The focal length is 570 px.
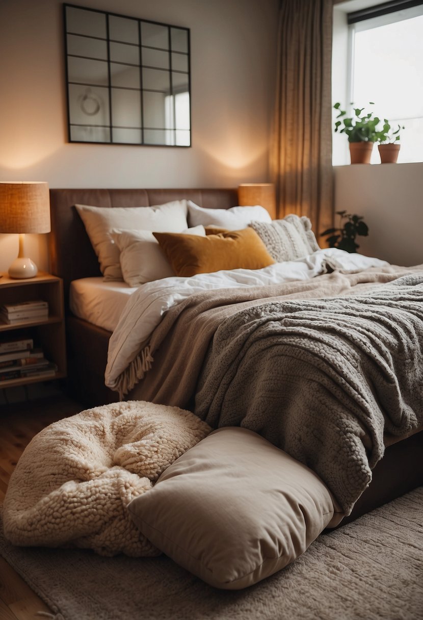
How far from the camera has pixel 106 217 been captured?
3.34m

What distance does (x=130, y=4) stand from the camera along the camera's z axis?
11.9ft

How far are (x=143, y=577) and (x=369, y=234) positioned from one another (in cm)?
318

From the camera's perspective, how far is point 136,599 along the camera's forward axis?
1.53 metres

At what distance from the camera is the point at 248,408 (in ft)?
6.52

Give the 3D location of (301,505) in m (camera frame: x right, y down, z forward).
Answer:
(0.25, 0.54, 1.57)

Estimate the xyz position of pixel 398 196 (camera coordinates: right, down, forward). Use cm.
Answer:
(130, -79, 393)

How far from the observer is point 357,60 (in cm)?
437

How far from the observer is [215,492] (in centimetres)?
156

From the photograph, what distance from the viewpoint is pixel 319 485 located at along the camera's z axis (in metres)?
1.67

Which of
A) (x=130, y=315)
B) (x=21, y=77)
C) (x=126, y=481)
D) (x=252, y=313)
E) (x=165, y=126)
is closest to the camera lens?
(x=126, y=481)

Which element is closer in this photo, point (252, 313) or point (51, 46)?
point (252, 313)

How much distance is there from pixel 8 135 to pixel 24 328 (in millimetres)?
1108

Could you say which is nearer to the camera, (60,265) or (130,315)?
(130,315)

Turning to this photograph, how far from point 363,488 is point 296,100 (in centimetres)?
343

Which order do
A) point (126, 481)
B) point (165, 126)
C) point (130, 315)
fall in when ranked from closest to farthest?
point (126, 481)
point (130, 315)
point (165, 126)

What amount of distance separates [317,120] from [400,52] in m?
0.75

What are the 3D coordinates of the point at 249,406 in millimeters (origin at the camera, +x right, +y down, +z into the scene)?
(133, 337, 1978)

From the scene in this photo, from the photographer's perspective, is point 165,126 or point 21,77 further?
point 165,126

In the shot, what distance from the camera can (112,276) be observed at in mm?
3275

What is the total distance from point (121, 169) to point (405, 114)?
210 centimetres

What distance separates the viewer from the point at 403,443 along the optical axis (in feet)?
6.70

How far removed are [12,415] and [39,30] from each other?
2.20 metres
